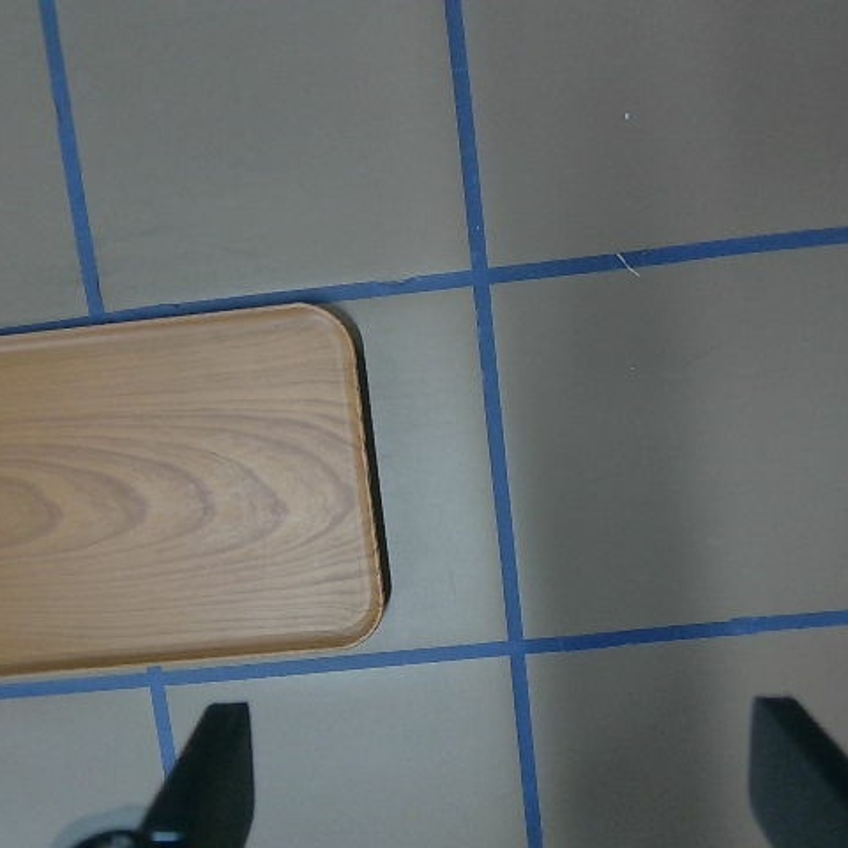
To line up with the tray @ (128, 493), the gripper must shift left.
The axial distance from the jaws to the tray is thirty-seven centimetres.
